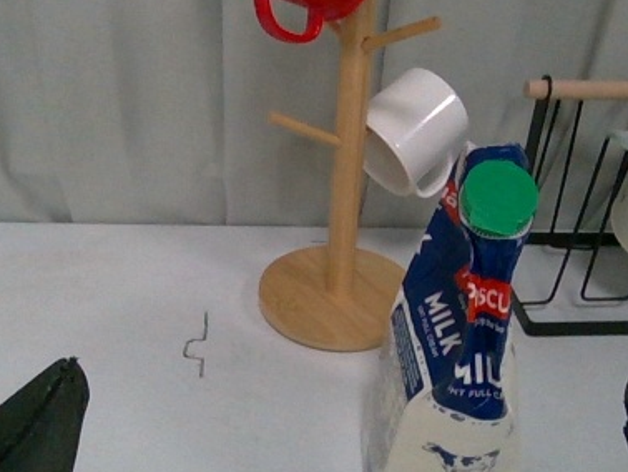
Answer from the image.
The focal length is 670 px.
| the point at [155, 321] depth estimate | 50.5 centimetres. |
| the point at [499, 416] depth estimate | 29.0 centimetres. |
| the point at [4, 331] distance from the point at [617, 203] | 46.4 centimetres. |
